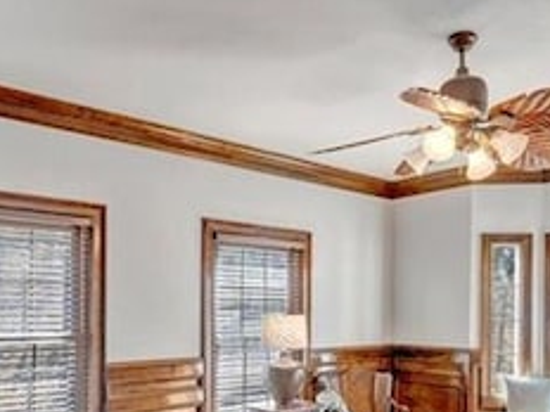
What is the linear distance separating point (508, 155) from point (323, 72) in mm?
1034

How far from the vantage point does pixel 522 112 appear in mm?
2947

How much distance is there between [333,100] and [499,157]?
3.74 feet

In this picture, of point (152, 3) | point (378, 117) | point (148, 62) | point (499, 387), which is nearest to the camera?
point (152, 3)

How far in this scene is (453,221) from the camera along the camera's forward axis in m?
5.88

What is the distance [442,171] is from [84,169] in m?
3.02

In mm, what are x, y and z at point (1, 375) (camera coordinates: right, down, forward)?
(-1585, 995, 3890)

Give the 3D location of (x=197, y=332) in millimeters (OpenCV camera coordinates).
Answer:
(-545, 921, 4794)

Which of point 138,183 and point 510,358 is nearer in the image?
point 138,183

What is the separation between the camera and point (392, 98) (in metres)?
4.05

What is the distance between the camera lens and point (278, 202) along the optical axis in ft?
18.0

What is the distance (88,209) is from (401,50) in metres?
2.15

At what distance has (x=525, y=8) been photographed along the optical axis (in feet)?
9.42

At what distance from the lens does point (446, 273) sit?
5882 mm

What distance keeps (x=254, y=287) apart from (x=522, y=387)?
236cm

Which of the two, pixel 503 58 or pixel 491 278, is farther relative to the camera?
pixel 491 278

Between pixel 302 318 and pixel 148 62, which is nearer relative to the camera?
pixel 148 62

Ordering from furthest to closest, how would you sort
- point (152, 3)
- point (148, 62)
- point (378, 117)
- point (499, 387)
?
point (499, 387) > point (378, 117) > point (148, 62) > point (152, 3)

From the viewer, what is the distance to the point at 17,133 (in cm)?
411

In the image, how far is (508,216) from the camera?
574cm

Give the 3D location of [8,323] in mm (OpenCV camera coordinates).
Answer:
(-1552, 699, 3956)

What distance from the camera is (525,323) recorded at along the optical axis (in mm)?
5645

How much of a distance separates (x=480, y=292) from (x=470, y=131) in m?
2.88
